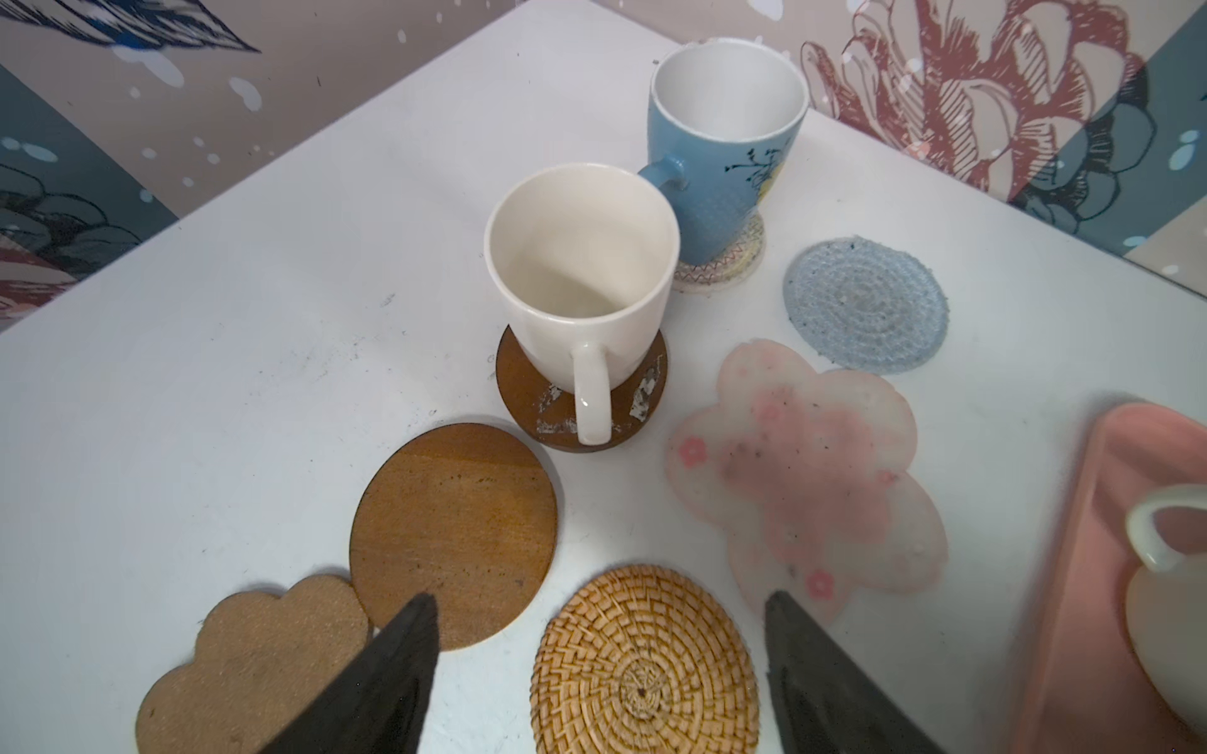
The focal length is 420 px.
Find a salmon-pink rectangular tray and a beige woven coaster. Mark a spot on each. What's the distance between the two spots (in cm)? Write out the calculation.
Salmon-pink rectangular tray: at (1096, 708), depth ≈ 20.0 cm
Beige woven coaster: at (643, 673), depth ≈ 20.5 cm
Gap across the image ≈ 21.4 cm
Depth gap = 20.5 - 20.0 = 0.5 cm
Straight-line distance = √(gap across the image² + depth gap²) = √(21.4² + 0.5²) = 21.4 cm
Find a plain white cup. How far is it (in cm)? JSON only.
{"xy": [584, 229], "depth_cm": 21.7}
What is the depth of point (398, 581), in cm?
21.7
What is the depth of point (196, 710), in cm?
19.8
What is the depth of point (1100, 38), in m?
0.284
